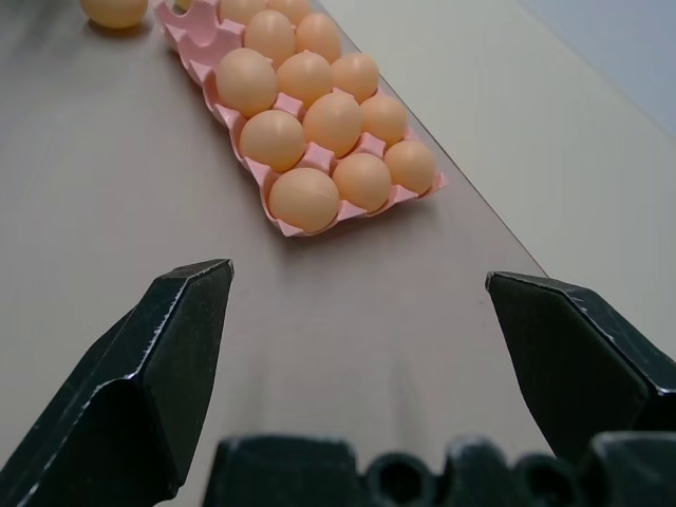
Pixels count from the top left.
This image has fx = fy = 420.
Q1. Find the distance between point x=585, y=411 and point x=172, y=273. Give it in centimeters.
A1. 7.9

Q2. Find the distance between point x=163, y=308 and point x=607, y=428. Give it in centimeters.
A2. 7.2

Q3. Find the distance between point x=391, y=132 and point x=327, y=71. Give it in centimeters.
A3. 6.4

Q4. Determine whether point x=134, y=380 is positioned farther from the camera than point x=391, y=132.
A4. no

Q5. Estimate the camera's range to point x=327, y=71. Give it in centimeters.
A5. 29.6

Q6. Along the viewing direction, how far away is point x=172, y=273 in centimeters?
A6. 8.4

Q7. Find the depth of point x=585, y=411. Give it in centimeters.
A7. 6.8

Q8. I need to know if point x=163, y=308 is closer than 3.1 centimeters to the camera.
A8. no

